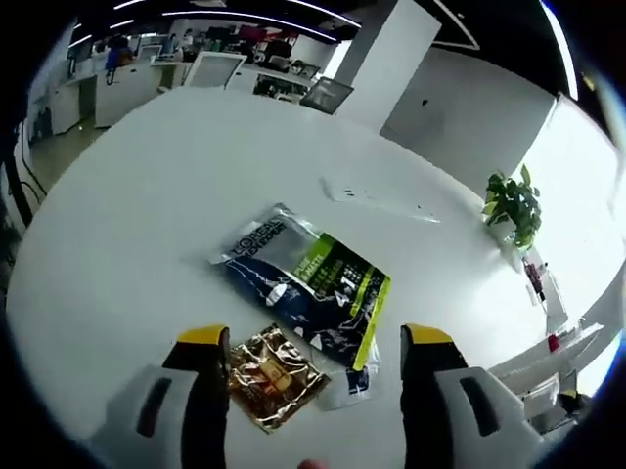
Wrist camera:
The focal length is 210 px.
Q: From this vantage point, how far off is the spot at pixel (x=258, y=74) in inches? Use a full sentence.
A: The distance between the lens and the spot at pixel (x=258, y=74) is 59.2 in.
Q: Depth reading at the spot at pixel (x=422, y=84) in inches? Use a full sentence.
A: The distance from the camera to the spot at pixel (x=422, y=84) comes out to 92.4 in.
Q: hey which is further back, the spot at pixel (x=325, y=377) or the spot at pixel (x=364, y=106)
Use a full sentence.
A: Checking the spot at pixel (x=325, y=377) against the spot at pixel (x=364, y=106), the farther from the camera turns out to be the spot at pixel (x=364, y=106).
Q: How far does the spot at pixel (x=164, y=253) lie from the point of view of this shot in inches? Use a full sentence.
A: The range from the camera to the spot at pixel (x=164, y=253) is 5.6 in.
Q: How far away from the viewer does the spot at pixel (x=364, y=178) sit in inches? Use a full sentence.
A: In this image, the depth of the spot at pixel (x=364, y=178) is roughly 15.6 in.
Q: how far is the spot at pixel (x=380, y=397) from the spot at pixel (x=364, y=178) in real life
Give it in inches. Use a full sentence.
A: The spot at pixel (x=364, y=178) and the spot at pixel (x=380, y=397) sit about 14.6 in from each other.
